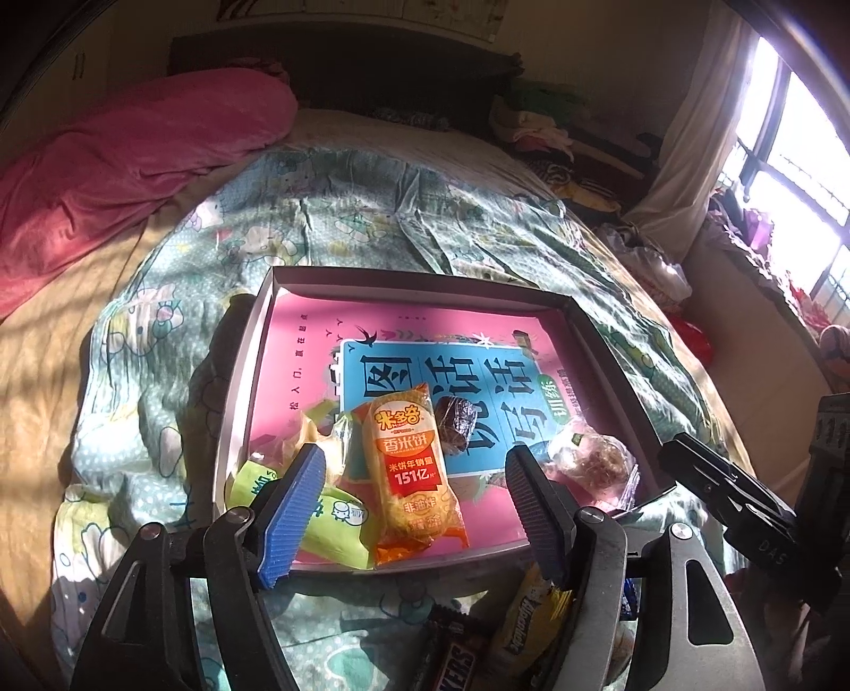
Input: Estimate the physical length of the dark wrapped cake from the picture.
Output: I make the dark wrapped cake about 3.6 cm.
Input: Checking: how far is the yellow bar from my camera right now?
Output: 11.2 cm.
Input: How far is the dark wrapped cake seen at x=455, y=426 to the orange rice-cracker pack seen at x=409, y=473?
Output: Looks like 4.2 cm.
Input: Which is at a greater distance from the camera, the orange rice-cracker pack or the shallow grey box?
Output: the shallow grey box
